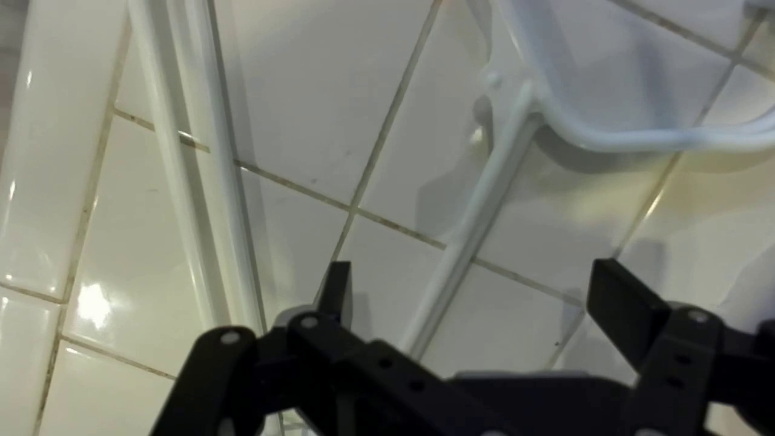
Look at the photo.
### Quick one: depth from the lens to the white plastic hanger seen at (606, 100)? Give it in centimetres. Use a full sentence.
The distance between the lens and the white plastic hanger seen at (606, 100) is 17.4cm.

